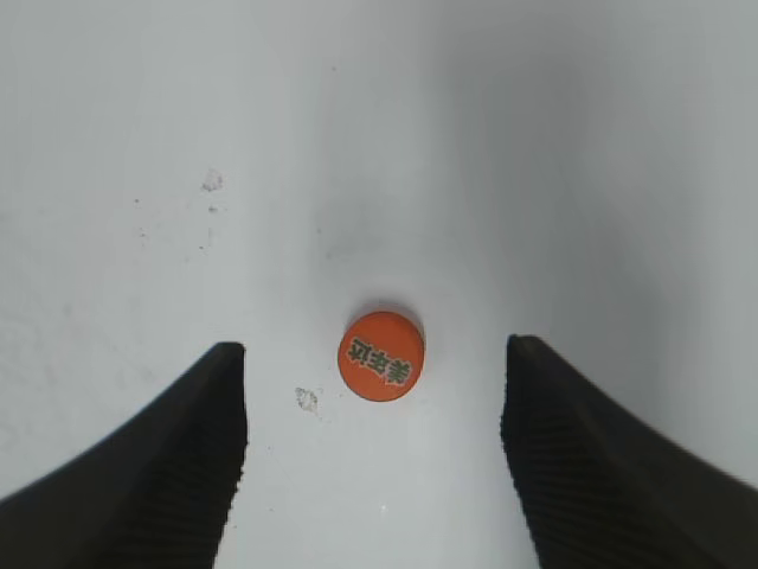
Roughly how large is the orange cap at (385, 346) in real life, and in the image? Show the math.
Real size ≈ 2.9 cm
Endpoints: (361, 396), (401, 317)
Apparent size = sqrt((401 - 361)^2 + (396 - 317)^2) = 89 px
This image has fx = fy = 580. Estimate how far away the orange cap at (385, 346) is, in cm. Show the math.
Depth = focal length * real size / apparent size = 580 * 2.9 / 89 = 18.9 cm
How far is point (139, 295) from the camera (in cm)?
21.0
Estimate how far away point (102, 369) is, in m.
0.214
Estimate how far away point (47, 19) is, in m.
0.207
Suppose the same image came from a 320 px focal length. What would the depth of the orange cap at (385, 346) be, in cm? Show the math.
Depth = focal length * real size / apparent size = 320 * 2.9 / 89 = 10.4 cm
